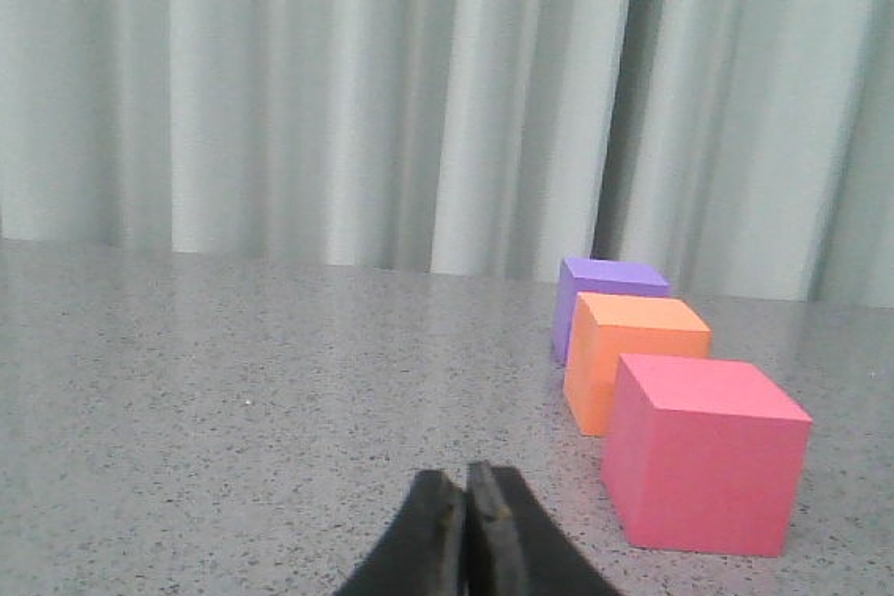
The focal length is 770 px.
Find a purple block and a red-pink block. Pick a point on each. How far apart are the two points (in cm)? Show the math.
Purple block: pixel (582, 275), depth ≈ 49.1 cm
Red-pink block: pixel (705, 442), depth ≈ 29.3 cm
Offset in the image plane ≈ 8.2 cm
Depth offset = 49.1 - 29.3 = 19.8 cm
Total distance = √(offset in the image plane² + depth offset²) = √(8.2² + 19.8²) = 21.4 cm
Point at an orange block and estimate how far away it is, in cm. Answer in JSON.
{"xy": [614, 324], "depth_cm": 38.5}
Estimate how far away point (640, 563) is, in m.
0.30
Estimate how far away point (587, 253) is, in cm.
71.9
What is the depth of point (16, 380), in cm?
40.6
